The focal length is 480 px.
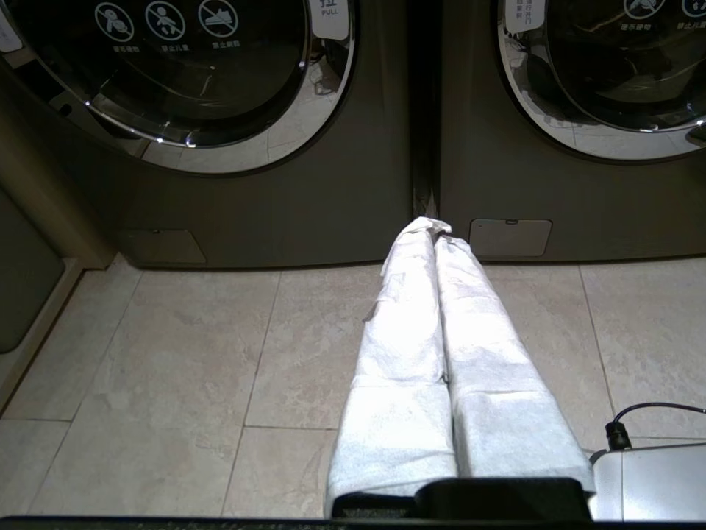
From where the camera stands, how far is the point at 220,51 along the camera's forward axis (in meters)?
0.744

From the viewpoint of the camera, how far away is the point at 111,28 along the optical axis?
72.2 centimetres

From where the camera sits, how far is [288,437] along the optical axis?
2.974 ft

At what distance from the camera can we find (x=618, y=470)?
1.827 feet

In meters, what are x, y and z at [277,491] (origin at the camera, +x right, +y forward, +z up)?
(-0.133, 0.847, -0.397)

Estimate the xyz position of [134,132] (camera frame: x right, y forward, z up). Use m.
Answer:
(-0.373, 0.849, 0.226)

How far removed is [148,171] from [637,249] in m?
1.024

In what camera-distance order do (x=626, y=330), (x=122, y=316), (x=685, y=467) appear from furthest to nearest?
(x=122, y=316) > (x=626, y=330) > (x=685, y=467)

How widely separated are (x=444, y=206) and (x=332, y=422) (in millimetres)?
478

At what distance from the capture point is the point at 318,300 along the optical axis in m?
1.099

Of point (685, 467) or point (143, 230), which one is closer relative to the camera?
point (685, 467)

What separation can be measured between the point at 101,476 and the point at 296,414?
37.0cm

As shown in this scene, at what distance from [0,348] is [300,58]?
88.2 centimetres

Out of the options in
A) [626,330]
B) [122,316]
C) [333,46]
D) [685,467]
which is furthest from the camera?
[122,316]

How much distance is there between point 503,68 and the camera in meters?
0.717

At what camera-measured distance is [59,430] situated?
3.231 feet

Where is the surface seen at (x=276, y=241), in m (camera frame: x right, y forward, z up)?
(-0.170, 1.084, 0.054)

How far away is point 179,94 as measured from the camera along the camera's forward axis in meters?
0.811

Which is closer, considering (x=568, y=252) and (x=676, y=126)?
(x=676, y=126)

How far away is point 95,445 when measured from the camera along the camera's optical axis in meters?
0.955

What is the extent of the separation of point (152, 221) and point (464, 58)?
28.45 inches

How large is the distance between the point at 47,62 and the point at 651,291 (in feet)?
3.864
